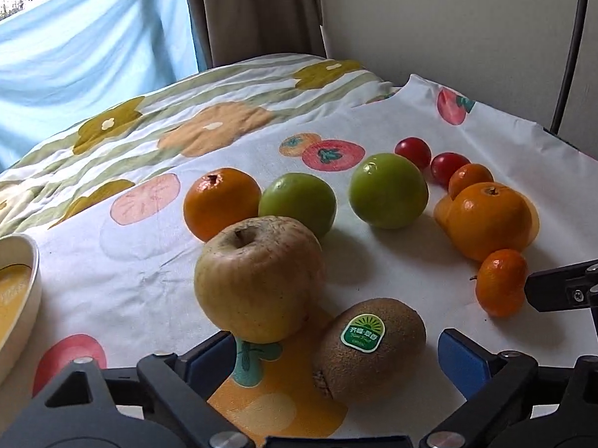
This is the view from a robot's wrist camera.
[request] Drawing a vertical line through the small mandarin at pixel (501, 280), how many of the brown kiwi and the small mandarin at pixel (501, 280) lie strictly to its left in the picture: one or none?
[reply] one
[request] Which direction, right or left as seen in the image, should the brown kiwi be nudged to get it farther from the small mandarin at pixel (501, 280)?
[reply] left
